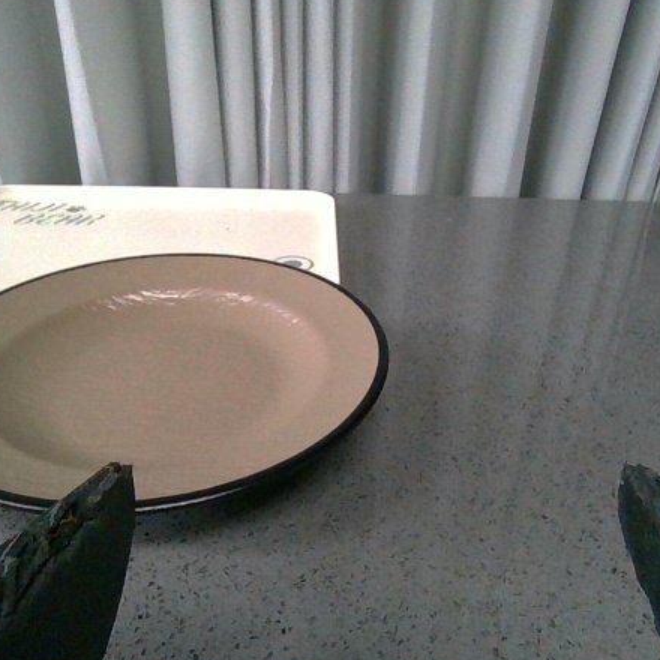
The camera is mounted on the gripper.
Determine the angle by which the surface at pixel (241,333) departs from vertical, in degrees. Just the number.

64

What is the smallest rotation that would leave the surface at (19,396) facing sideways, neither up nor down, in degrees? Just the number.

53

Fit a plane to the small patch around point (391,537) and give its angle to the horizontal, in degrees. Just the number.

0

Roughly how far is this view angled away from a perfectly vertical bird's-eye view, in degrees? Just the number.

61

